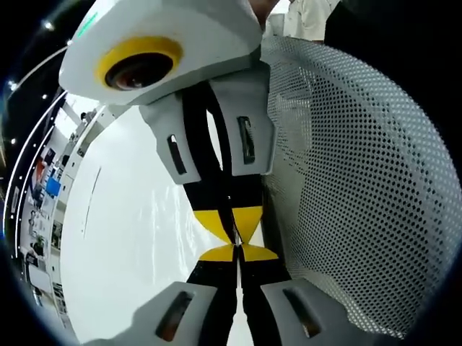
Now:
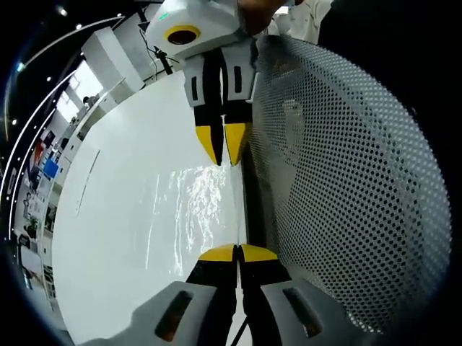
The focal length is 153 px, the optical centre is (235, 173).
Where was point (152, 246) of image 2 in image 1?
[156, 258]
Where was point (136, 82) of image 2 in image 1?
hidden
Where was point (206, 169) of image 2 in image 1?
hidden
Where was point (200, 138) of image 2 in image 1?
hidden
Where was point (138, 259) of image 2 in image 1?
[144, 272]
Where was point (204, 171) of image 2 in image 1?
hidden
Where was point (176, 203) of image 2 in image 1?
[177, 214]
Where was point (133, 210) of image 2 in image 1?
[136, 222]
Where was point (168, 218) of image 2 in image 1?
[170, 229]
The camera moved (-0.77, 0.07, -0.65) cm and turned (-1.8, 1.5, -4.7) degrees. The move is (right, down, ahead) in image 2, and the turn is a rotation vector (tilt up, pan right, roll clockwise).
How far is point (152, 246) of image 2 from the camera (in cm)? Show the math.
In image 1: (156, 258)
Lens distortion: too large to triangulate
Depth by eye ≈ 19.5 cm
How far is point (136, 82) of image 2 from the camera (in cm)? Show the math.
In image 1: hidden, so can't triangulate
Depth by eye ≈ 292.8 cm
